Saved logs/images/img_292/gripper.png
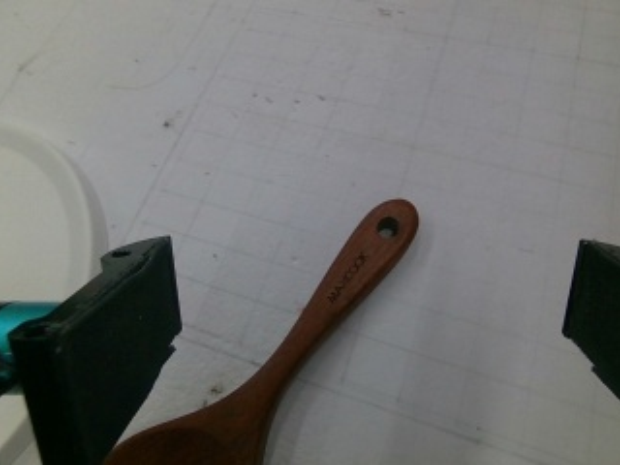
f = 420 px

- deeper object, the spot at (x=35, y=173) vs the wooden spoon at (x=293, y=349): spot at (x=35, y=173)
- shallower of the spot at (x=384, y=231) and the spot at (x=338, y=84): spot at (x=384, y=231)
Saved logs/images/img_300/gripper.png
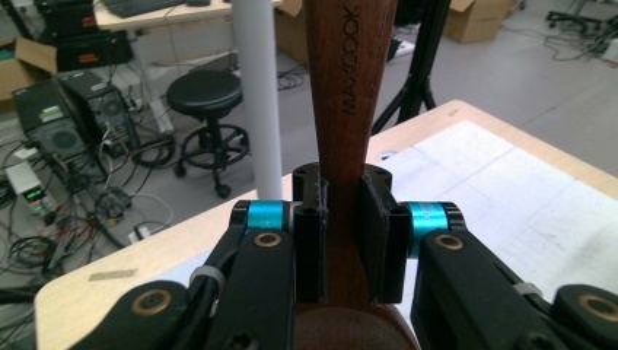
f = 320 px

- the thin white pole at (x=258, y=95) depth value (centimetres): 18.5
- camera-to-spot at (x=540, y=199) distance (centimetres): 58.4
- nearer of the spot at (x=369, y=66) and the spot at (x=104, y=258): spot at (x=369, y=66)
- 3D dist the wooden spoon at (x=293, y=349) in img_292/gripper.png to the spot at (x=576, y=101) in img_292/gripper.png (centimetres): 19.1
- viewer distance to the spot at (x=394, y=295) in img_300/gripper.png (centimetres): 7.7
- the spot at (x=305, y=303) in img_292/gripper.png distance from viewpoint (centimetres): 18.9
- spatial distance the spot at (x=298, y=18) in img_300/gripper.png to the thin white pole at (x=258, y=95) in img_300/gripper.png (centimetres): 230.3
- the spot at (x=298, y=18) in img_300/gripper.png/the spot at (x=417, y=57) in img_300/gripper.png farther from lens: spot at (x=298, y=18) in img_300/gripper.png
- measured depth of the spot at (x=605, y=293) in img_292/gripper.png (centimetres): 7.9
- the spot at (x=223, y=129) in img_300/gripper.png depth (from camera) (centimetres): 165.8
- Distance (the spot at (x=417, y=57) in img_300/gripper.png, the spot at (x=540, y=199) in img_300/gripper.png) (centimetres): 112.8
